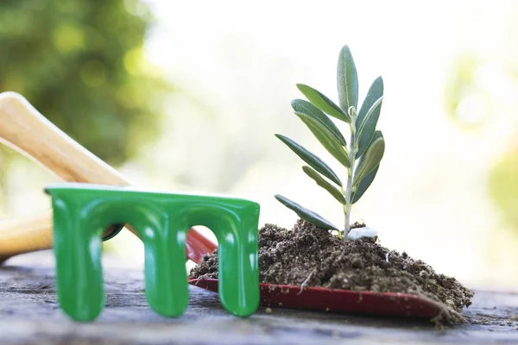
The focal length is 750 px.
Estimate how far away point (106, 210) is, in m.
0.27
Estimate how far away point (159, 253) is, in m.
0.28
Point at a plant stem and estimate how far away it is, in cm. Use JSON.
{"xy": [349, 176], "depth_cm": 32.3}
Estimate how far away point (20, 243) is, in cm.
38.8
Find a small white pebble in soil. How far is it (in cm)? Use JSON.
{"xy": [362, 233], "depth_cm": 30.6}
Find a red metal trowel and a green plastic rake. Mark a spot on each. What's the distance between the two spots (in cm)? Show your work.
Red metal trowel: pixel (339, 300), depth ~ 29.6 cm
Green plastic rake: pixel (158, 245), depth ~ 27.8 cm
Gap across the image ~ 7.4 cm
Depth gap = 29.6 - 27.8 = 1.8 cm
Total distance = sqrt(gap across the image**2 + depth gap**2) = sqrt(7.4**2 + 1.8**2) = 7.6 cm
